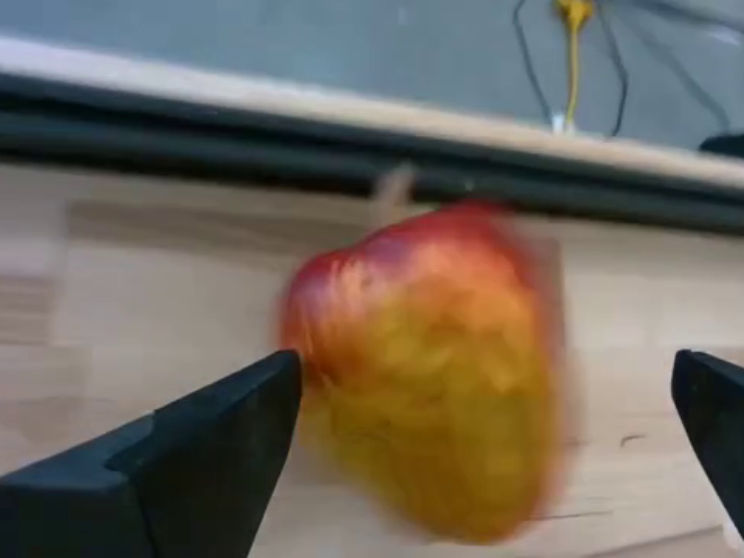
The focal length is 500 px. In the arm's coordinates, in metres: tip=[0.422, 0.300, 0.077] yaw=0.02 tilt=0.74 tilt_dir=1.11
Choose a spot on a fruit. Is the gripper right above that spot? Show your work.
Fruit: pixel (428, 365)
Spot straight below the gripper: (393, 395)
Gap right in the image ~ -0.007 m (as if seen from straight overhead; perspective puts the point's pixel right of the landing spot)
Gap up in the image ~ 0.003 m
Image right, in the arm's axes = (cos(yaw), sin(yaw)) = (cos(0.02), sin(0.02)) = (1.000, 0.020)
Image up, in the arm's axes = (-sin(yaw), cos(yaw)) = (-0.020, 1.000)
Move = gap right * image right + gap up * image up = -0.007 * (1.000, 0.020) + 0.003 * (-0.020, 1.000) = (-0.007, 0.003) m
Target = tip + move = (0.422, 0.300) + (-0.007, 0.003) = (0.415, 0.303) m
Distance to move = sqrt((-0.007)**2 + 0.003**2) = 0.008 m
Lined up (within 0.02 m)? 0.008 < 0.02, so yes
